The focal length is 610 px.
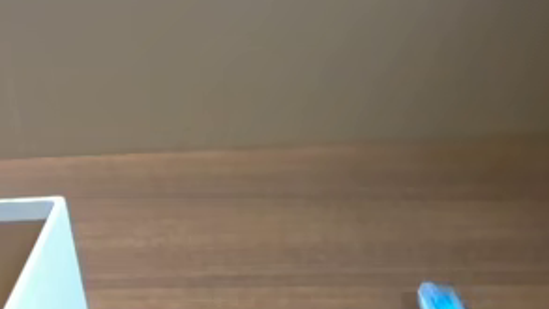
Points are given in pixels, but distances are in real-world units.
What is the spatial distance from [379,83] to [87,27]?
28.9cm

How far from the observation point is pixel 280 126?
0.627 m

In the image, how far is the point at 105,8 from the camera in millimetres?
559

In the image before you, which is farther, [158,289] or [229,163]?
[229,163]

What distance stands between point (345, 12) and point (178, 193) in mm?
231

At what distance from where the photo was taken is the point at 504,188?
54.3 cm

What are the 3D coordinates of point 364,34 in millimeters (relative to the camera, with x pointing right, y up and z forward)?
(86, 115, 590)

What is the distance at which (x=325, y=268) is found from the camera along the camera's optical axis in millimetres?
438

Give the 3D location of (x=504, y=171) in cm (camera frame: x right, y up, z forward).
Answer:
(21.1, -1.6, 56.9)

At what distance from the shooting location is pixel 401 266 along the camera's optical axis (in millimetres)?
439

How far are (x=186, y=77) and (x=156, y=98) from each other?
0.037 m

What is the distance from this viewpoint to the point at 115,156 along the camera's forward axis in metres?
0.618

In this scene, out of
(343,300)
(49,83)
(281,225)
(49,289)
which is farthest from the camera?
(49,83)

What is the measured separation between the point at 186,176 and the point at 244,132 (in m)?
0.086

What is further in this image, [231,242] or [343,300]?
[231,242]

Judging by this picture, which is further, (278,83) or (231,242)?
(278,83)

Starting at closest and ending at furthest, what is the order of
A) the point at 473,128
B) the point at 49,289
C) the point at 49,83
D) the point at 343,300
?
the point at 49,289
the point at 343,300
the point at 49,83
the point at 473,128

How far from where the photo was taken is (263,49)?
59.0 cm

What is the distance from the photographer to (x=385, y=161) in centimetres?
59.5

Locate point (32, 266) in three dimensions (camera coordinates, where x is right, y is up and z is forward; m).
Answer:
(-0.112, -0.052, 0.276)

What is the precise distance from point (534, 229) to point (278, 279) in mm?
209

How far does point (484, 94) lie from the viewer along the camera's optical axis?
0.627 m
